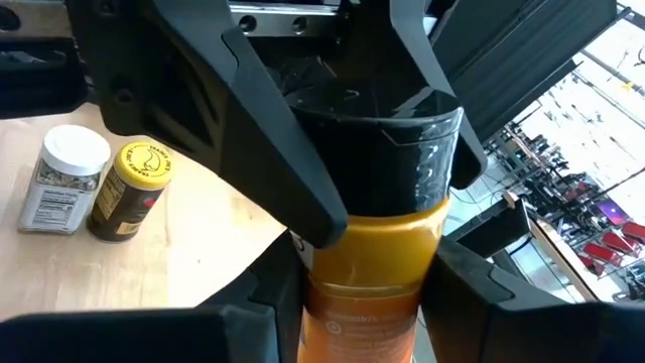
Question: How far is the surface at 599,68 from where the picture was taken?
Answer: 319.7 cm

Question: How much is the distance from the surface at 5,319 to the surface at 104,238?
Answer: 9.5 cm

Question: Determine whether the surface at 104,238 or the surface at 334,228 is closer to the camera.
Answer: The surface at 334,228

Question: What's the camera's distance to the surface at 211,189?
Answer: 47.7 cm

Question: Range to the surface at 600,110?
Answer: 310.4 cm

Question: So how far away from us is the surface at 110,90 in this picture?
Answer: 8.2 cm

